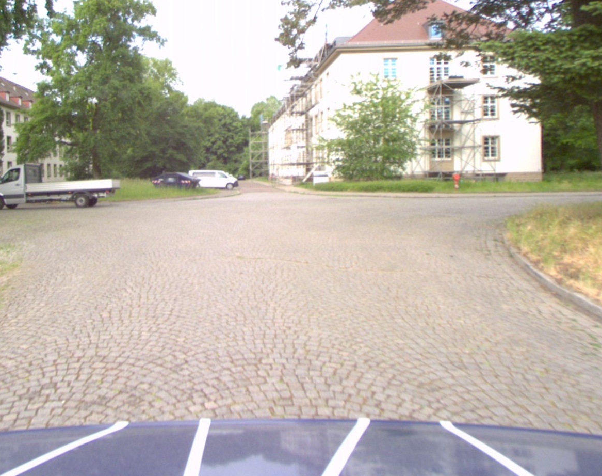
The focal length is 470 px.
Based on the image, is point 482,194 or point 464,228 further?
point 482,194

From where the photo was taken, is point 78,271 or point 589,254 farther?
point 589,254

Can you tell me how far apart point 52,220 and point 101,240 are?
719 centimetres

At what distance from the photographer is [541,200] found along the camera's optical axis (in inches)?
1019

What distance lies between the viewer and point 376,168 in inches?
1413

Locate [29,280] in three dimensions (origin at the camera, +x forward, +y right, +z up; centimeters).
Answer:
(716, -451, -73)

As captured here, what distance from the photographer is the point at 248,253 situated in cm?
989

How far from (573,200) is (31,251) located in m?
24.4

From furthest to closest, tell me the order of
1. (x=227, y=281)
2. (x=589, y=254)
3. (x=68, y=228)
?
1. (x=68, y=228)
2. (x=589, y=254)
3. (x=227, y=281)

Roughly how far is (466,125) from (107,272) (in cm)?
4047

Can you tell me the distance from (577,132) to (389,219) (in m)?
6.55

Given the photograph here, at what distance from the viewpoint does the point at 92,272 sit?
7630 millimetres

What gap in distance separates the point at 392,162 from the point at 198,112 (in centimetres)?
4591

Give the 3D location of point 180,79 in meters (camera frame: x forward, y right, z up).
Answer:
(72.10, -19.84, 25.78)

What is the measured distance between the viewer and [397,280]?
791 cm

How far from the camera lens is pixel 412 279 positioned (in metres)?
8.06

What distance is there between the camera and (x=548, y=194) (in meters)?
30.6

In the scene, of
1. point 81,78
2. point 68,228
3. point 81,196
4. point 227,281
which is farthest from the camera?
point 81,78

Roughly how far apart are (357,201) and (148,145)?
138 feet

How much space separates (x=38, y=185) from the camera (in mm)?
21025

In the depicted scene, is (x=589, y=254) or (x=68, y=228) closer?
(x=589, y=254)

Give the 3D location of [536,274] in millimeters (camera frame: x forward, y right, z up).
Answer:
(8199, 3443, -494)

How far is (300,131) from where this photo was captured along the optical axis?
5896 cm
